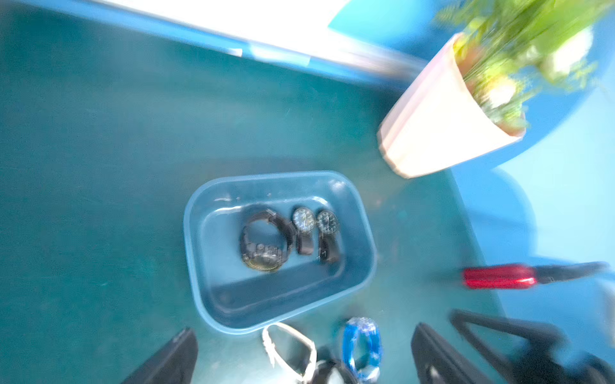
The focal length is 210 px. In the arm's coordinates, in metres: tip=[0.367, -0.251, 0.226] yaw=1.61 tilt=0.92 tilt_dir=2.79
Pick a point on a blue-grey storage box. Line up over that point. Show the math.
Blue-grey storage box: at (244, 299)
Spot straight below the gripper: (230, 299)
Gap right in the picture ~ 0.018 m
Gap up in the picture ~ -0.001 m
Picture right, in the arm's axes = (cos(yaw), sin(yaw)) = (cos(1.61), sin(1.61)) = (-0.039, 0.999)
Picture up, in the arm's axes = (-sin(yaw), cos(yaw)) = (-0.999, -0.039)
Move = gap right * picture right + gap up * picture up = 0.018 * (-0.039, 0.999) + (-0.001) * (-0.999, -0.039) = (0.000, 0.018) m
Goal = tip + move = (0.367, -0.251) + (0.000, 0.018) = (0.367, -0.233) m
Distance to move = sqrt(0.000**2 + 0.018**2) = 0.018 m
Lined up to begin with (within 0.02 m)? 0.018 < 0.02, so yes
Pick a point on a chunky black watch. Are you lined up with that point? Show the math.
Chunky black watch: at (261, 256)
Spot straight below the gripper: (230, 299)
Gap right in the picture ~ 0.024 m
Gap up in the picture ~ 0.045 m
Picture right, in the arm's axes = (cos(yaw), sin(yaw)) = (cos(1.61), sin(1.61)) = (-0.039, 0.999)
Picture up, in the arm's axes = (-sin(yaw), cos(yaw)) = (-0.999, -0.039)
Move = gap right * picture right + gap up * picture up = 0.024 * (-0.039, 0.999) + 0.045 * (-0.999, -0.039) = (-0.046, 0.022) m
Goal = tip + move = (0.367, -0.251) + (-0.046, 0.022) = (0.321, -0.229) m
Distance to move = sqrt((-0.046)**2 + 0.022**2) = 0.051 m
Lined up (within 0.02 m)? 0.051 >= 0.02, so no
